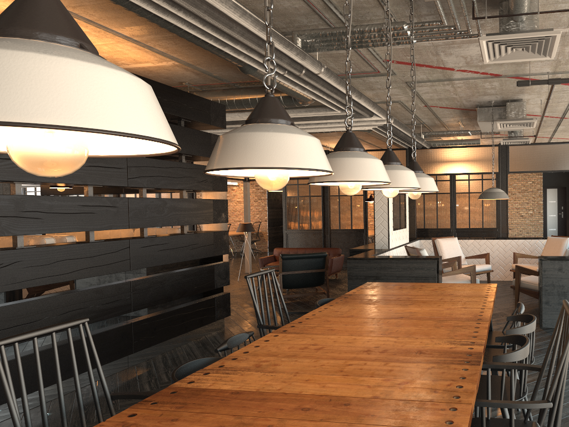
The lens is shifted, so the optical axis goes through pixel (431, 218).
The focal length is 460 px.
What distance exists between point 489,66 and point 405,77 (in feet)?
3.61

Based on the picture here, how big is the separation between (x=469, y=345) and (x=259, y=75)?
3588 millimetres

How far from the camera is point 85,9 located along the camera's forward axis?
3.75 m

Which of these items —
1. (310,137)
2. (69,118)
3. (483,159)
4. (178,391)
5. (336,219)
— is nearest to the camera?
(69,118)

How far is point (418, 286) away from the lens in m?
3.85

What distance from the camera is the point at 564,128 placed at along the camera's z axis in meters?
9.97

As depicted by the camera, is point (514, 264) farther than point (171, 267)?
Yes

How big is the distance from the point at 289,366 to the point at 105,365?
10.4ft

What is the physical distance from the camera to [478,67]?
5504 millimetres

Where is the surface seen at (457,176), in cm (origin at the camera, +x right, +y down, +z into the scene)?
(61, -98, 1087)

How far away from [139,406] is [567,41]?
181 inches

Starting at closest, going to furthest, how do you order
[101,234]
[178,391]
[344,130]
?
[178,391]
[101,234]
[344,130]

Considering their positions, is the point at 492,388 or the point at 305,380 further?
the point at 492,388

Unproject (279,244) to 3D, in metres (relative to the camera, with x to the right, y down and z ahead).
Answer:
(-5.41, 0.94, 16.55)

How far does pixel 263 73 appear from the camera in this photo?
4.51m

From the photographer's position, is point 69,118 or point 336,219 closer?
point 69,118

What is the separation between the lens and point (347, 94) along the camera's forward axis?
2024 millimetres

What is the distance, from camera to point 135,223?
433cm

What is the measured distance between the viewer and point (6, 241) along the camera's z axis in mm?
3849

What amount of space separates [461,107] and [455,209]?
359 cm

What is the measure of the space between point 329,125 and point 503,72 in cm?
278

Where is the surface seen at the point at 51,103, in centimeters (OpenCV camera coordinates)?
(-48, -14, 58)

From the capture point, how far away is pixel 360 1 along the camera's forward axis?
370cm
